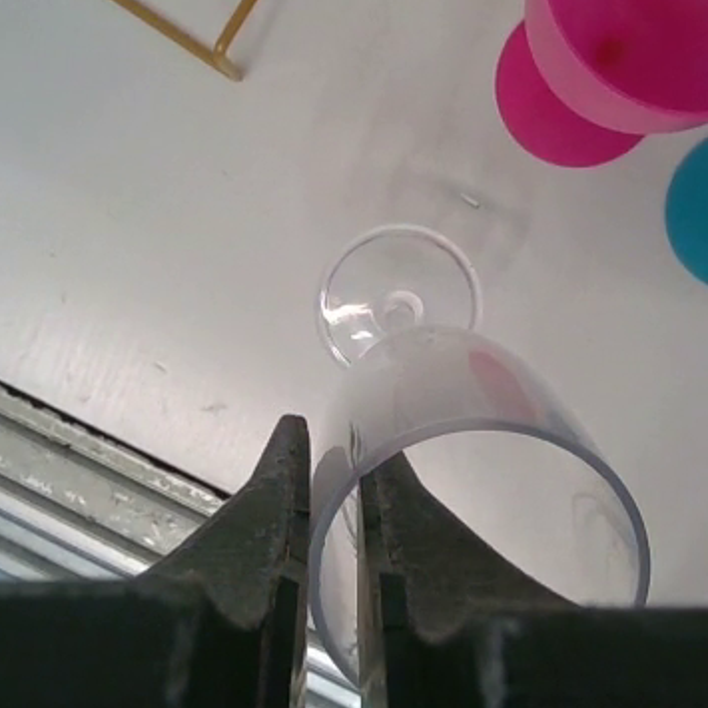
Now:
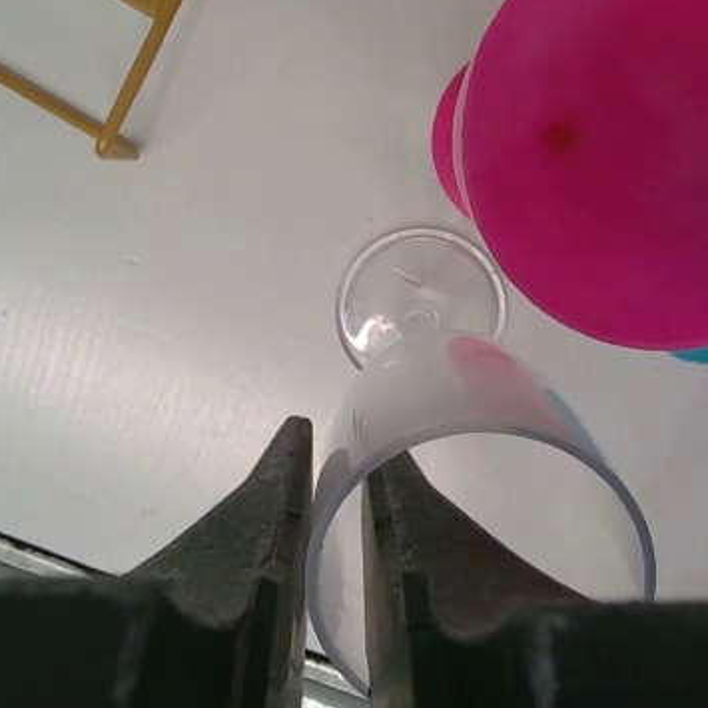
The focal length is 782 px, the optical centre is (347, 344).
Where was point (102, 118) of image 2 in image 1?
[213, 41]
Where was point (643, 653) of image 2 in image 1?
on the gripper
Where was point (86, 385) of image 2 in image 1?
[172, 283]
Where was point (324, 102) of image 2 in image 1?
[403, 41]
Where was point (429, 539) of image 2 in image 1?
on the gripper
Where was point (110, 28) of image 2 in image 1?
out of view
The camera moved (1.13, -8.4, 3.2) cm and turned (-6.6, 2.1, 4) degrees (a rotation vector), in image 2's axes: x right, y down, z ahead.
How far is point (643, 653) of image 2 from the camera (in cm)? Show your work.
Same point in image 1: it moves with the camera, so can't triangulate
Depth by eye ≈ 3.2 cm
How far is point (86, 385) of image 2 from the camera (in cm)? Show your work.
Same point in image 1: (172, 283)
Lens distortion: small
Without the rotation = (172, 283) rotated by (6.6, -2.1, -4) degrees = (132, 204)
Disparity in y = 204 - 385 = -181 px
Pixels from centre = 204 - 344 = -140 px
Depth = (focal length * move down - pixels from centre * move ahead) / disparity = (782 * (-8.4) - (-140) * 3.2) / (-181) = (-6568.8 - (-448)) / (-181) = -6120.8 / (-181) = 33.8 cm
